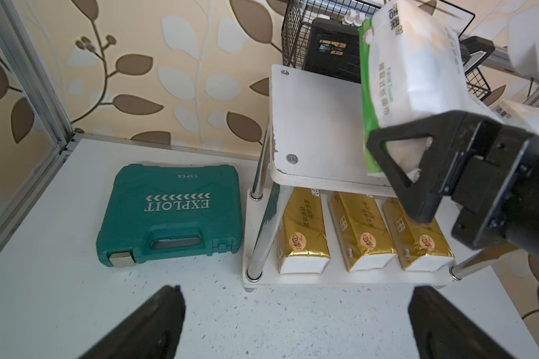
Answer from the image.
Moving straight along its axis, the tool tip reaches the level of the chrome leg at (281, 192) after 15.3 centimetres.
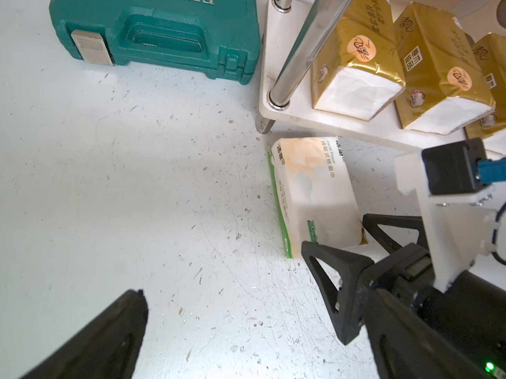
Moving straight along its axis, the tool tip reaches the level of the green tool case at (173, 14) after 28.4 centimetres.
